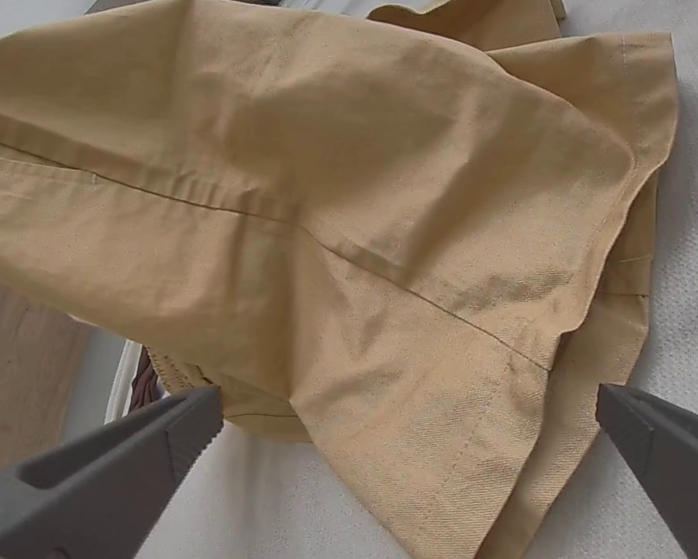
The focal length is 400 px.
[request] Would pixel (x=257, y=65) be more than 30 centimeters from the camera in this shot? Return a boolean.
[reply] false
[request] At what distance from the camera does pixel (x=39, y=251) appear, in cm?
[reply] 18.3 centimeters
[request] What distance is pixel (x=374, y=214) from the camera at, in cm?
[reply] 18.0 centimeters
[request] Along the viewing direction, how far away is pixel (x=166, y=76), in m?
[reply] 0.200 meters
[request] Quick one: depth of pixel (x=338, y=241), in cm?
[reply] 19.6 centimeters
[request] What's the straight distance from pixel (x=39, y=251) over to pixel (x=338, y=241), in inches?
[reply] 6.1 inches
